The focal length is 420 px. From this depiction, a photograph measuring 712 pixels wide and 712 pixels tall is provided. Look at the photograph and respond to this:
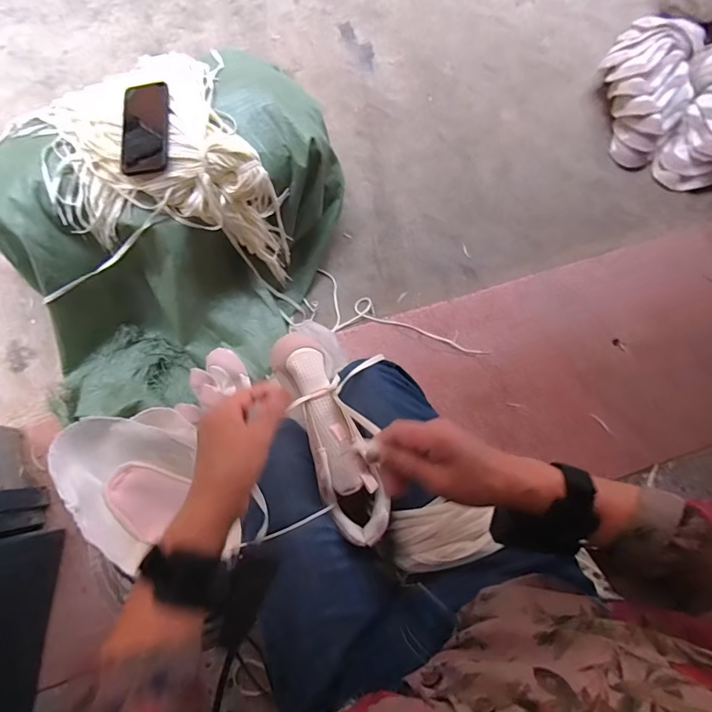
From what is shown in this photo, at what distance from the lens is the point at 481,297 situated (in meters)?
1.024

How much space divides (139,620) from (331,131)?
1.216 metres

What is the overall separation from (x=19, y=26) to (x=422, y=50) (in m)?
1.255

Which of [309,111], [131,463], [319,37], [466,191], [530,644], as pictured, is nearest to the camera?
[530,644]

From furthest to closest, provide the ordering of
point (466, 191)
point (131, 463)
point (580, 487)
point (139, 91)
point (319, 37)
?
point (319, 37) > point (466, 191) > point (139, 91) > point (131, 463) > point (580, 487)

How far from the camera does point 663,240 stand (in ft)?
3.682

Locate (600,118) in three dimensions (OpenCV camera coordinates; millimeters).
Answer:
(726, -705, 1251)

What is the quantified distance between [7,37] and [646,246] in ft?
6.463

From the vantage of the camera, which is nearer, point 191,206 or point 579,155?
point 191,206

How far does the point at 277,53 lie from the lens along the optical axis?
128.0 centimetres

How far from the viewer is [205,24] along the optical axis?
4.351 feet

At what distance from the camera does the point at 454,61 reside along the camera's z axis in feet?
4.228

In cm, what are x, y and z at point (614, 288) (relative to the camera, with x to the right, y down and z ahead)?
(65.3, -17.1, 106.5)

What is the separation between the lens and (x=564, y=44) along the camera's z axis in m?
1.331

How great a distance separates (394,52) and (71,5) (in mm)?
1046

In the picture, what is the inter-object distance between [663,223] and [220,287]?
1.171 meters

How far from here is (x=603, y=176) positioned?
1.183 m

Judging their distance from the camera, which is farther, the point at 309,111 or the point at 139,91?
the point at 309,111

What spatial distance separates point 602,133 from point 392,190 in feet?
2.192

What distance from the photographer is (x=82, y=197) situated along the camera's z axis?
2.430 feet

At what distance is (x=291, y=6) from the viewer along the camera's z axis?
136.2 centimetres

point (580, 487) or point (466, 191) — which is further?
point (466, 191)

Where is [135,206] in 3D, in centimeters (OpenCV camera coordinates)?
(-38.6, -26.2, 73.6)
